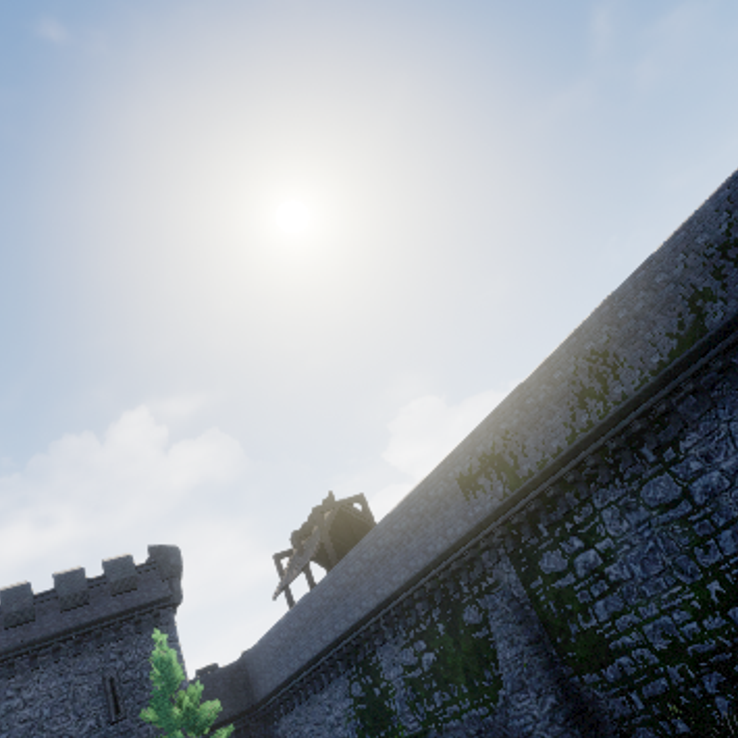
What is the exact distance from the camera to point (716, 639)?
17.9 metres

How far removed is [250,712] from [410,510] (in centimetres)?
2192

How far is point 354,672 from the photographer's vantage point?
33088 millimetres

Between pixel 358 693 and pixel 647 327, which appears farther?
pixel 358 693

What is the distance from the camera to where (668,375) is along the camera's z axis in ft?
56.3

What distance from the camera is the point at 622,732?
68.3 feet

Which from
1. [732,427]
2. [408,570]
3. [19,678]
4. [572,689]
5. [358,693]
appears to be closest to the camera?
[732,427]

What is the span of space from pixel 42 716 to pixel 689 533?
105 ft

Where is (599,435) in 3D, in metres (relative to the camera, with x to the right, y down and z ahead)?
(6.64, 1.74, 19.34)

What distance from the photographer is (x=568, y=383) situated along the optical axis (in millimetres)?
19844

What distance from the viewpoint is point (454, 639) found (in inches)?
1052

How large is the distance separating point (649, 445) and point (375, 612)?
16.1 meters

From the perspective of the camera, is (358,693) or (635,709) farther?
(358,693)

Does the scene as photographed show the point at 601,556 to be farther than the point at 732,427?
Yes

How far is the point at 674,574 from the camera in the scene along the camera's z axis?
18555 mm

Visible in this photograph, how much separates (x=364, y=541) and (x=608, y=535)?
12523 mm

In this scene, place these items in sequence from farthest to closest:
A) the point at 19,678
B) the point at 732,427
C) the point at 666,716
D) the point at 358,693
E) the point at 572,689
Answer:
the point at 19,678 > the point at 358,693 > the point at 572,689 > the point at 666,716 > the point at 732,427

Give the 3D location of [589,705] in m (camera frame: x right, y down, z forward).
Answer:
(6.69, 9.83, 21.71)

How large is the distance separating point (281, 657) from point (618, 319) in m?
28.2

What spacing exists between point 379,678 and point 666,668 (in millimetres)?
15149

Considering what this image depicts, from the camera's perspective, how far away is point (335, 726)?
115ft

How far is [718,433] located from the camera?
16.8m

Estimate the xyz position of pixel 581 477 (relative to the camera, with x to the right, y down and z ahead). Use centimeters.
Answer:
(642, 306, 2056)
